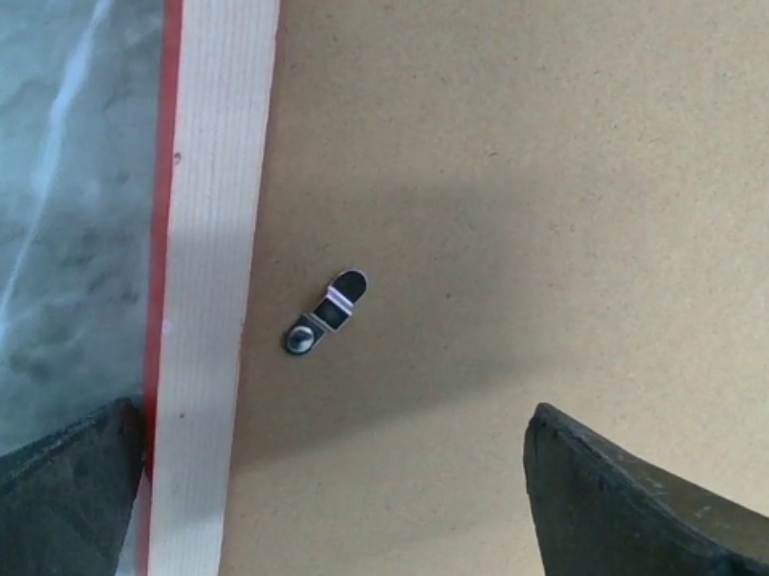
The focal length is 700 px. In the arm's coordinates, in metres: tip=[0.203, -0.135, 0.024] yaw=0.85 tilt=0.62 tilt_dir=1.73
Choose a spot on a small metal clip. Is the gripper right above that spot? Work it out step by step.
Small metal clip: pixel (321, 320)
Going straight down, the gripper lands at: (306, 379)
Gap right in the image ≈ 0.004 m
Gap up in the image ≈ 0.014 m
Image right, in the arm's axes = (cos(yaw), sin(yaw)) = (cos(0.85), sin(0.85)) = (0.660, 0.751)
Image up, in the arm's axes = (-sin(yaw), cos(yaw)) = (-0.751, 0.660)
Move = gap right × image right + gap up × image up = 0.004 × (0.660, 0.751) + 0.014 × (-0.751, 0.660) = (-0.008, 0.012) m
Target = tip + move = (0.203, -0.135) + (-0.008, 0.012) = (0.195, -0.123) m
Length of the move = √((-0.008)² + 0.012²) = 0.014 m
Lined up (within 0.02 m)? 0.014 < 0.02, so yes
